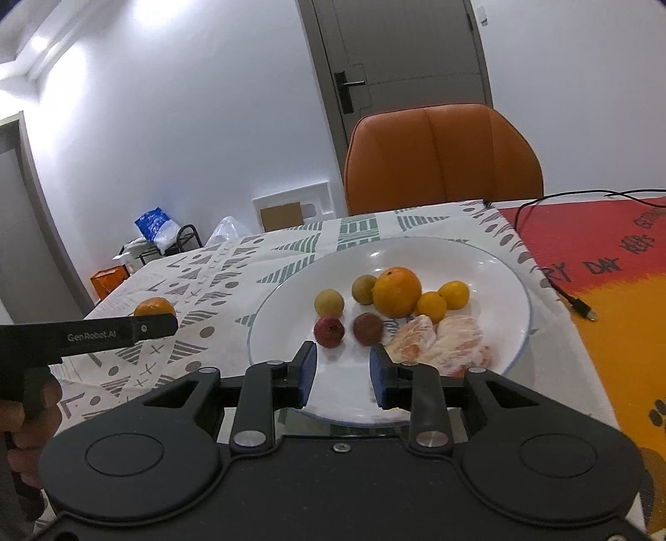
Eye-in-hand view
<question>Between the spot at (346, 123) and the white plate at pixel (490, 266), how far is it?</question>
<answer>~1478 mm</answer>
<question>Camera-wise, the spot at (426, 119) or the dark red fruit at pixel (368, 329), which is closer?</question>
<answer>The dark red fruit at pixel (368, 329)</answer>
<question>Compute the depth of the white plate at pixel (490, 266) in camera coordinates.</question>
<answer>~234 mm</answer>
